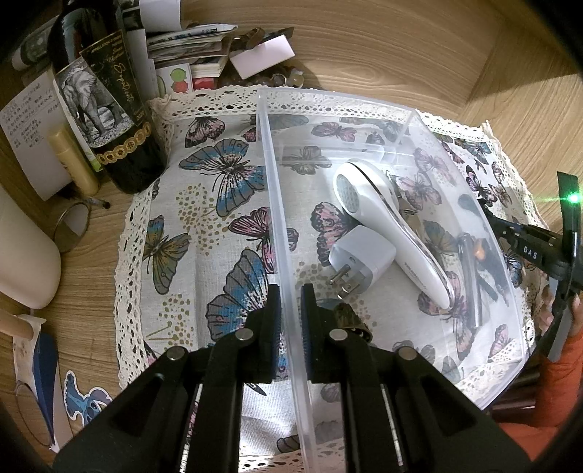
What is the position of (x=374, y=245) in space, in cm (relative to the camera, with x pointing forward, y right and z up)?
(14.0, 5.4, -0.7)

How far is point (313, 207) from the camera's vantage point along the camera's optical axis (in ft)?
0.636

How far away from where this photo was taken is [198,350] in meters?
0.072

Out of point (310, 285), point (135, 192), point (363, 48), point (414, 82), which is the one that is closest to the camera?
point (310, 285)

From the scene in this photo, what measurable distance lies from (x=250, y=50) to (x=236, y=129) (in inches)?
4.07

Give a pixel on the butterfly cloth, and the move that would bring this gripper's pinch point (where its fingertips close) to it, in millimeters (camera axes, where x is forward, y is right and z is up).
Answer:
(204, 203), offset (53, -75, 62)

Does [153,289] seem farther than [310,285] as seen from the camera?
Yes

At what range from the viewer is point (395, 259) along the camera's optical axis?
0.167m

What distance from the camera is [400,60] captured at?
0.882 ft

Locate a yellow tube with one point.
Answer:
(74, 163)

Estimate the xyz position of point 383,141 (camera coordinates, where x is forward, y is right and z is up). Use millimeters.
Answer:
(217, 101, 104)

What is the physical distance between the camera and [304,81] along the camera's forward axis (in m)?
0.300

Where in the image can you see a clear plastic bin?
(280,218)

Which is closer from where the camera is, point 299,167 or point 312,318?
point 312,318

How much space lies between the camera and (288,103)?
170 millimetres

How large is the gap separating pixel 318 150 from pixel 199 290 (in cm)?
17.7

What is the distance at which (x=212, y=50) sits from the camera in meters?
0.156

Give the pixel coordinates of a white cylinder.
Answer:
[22,254]

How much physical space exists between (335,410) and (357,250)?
4.49 inches

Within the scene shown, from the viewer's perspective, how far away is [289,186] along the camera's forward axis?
0.203 meters

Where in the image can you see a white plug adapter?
[359, 256]

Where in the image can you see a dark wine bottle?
[105, 105]
